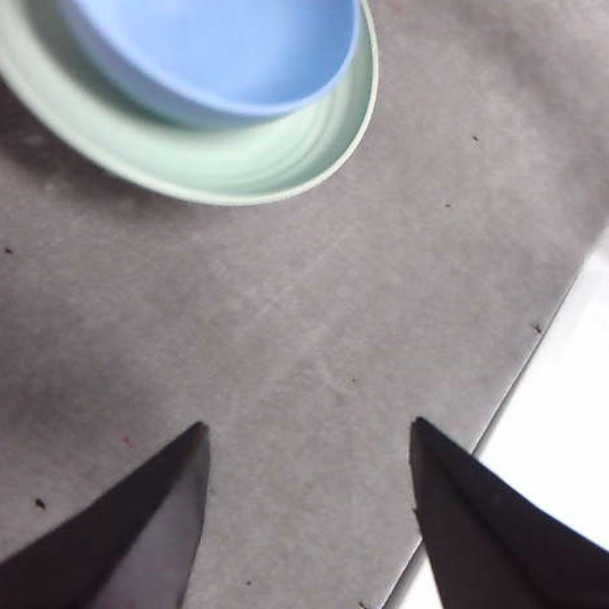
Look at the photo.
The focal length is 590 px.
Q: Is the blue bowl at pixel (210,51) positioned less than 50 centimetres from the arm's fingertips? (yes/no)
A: Yes.
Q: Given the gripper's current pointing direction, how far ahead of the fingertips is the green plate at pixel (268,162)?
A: About 10.2 inches.
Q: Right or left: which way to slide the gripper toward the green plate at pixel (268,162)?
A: Left.
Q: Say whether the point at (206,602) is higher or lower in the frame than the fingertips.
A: Lower.
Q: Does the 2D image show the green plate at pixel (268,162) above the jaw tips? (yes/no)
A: Yes.
